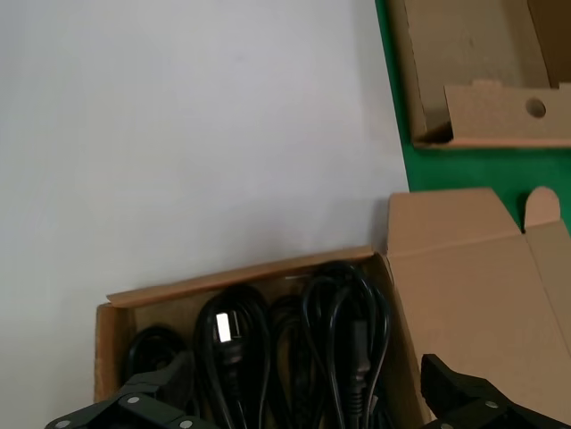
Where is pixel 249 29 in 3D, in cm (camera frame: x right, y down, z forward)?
(-3.6, -17.7, 33.0)

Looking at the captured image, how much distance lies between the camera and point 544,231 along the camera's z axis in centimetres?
33.0

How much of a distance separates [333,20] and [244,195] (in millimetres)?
204

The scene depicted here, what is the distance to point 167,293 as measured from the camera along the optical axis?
21.1 centimetres

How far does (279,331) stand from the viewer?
254mm

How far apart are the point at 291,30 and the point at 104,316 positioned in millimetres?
295

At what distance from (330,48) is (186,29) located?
5.36 inches

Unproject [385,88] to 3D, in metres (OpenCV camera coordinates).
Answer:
(0.095, -0.124, 0.335)

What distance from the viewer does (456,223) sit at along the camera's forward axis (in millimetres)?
287

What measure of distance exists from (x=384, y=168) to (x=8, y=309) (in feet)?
1.035

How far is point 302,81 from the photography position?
324 millimetres

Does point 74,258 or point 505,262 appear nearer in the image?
point 74,258

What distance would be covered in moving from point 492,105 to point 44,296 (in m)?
0.382

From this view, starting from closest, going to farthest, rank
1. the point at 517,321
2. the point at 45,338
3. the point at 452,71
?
the point at 45,338
the point at 517,321
the point at 452,71

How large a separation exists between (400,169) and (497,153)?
0.113 m

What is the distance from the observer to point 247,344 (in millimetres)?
230

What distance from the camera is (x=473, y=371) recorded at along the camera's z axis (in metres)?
0.245

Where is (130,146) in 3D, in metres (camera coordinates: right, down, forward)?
(-0.129, -0.058, 0.287)

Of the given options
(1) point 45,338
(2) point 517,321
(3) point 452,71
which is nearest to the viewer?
(1) point 45,338

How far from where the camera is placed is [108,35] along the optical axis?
12.07 inches

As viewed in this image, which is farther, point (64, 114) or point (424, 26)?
point (424, 26)

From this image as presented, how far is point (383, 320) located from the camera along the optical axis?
0.708 ft

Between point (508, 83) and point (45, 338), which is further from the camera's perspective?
point (508, 83)
